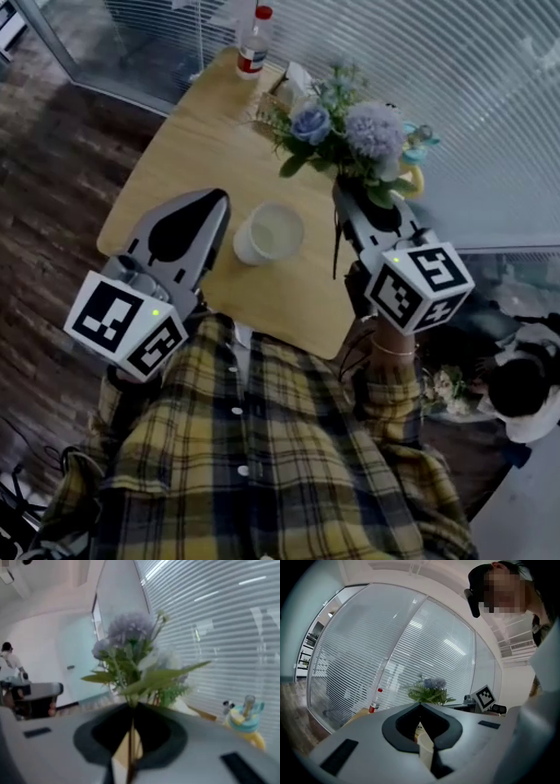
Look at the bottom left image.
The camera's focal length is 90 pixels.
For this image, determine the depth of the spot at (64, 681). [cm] 174.4 centimeters
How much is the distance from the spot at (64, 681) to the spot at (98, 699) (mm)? 983 millimeters
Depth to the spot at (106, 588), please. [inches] 31.5 inches
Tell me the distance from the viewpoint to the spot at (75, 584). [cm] 142.7 centimeters
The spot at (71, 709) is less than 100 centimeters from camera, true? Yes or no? No
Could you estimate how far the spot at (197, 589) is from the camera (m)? 0.237 meters
